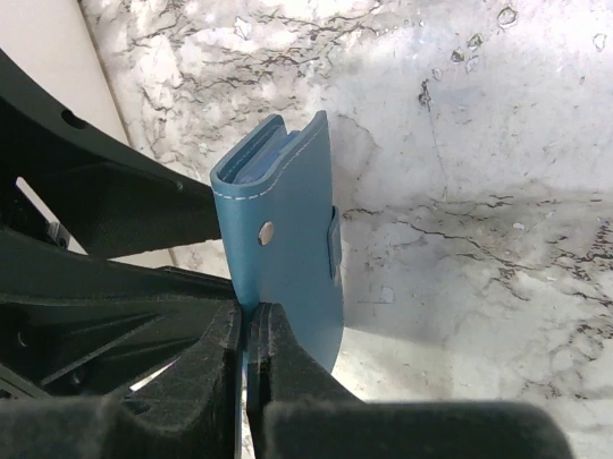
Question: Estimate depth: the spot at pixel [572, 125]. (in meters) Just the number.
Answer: 0.159

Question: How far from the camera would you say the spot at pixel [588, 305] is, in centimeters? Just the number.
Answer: 16.7

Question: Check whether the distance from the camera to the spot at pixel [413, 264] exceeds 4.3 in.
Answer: Yes.

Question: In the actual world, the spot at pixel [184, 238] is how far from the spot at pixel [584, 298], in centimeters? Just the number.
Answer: 14.6

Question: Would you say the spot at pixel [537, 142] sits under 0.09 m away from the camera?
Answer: No.

